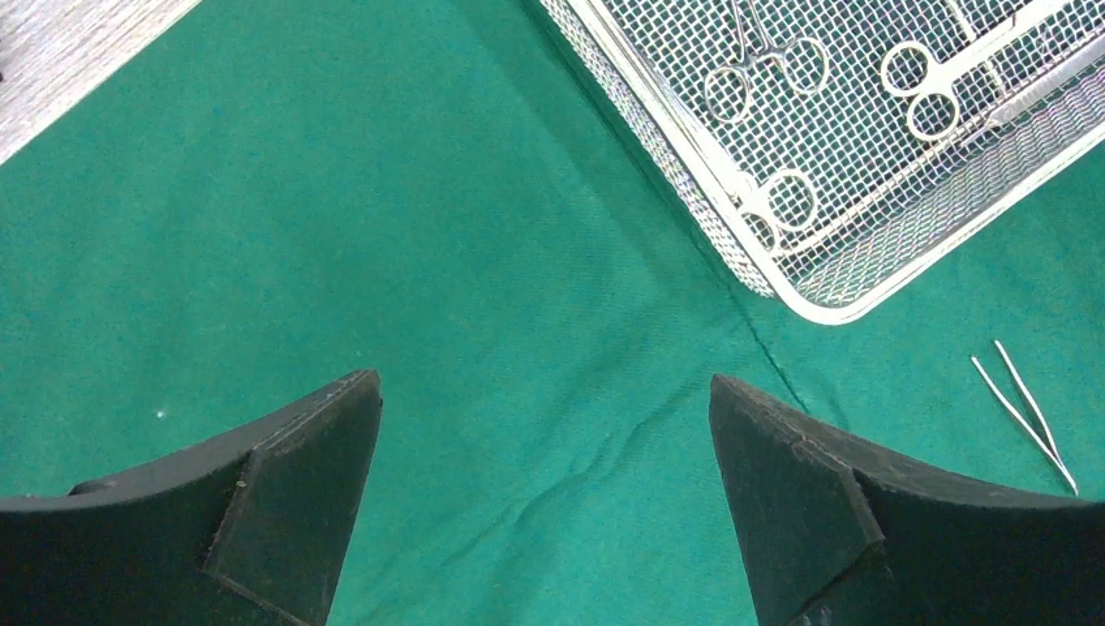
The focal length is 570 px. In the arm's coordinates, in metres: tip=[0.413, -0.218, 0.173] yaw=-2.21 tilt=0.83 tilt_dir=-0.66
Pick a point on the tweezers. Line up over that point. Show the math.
Tweezers: at (1049, 449)
Going straight down, the gripper lands at: (541, 337)
Error right in the image: about 0.287 m
Error up in the image: about -0.064 m
Image right, in the arm's axes = (cos(yaw), sin(yaw)) = (cos(-2.21), sin(-2.21)) = (-0.597, -0.803)
Image up, in the arm's axes = (-sin(yaw), cos(yaw)) = (0.803, -0.597)
Move = error right * image right + error up * image up = 0.287 * (-0.597, -0.803) + (-0.064) * (0.803, -0.597) = (-0.223, -0.192) m
New position = tip + move = (0.413, -0.218) + (-0.223, -0.192) = (0.190, -0.410) m
Length of the move = sqrt((-0.223)^2 + (-0.192)^2) = 0.294 m
Already lined up (within 0.02 m)? 0.294 >= 0.02, so no
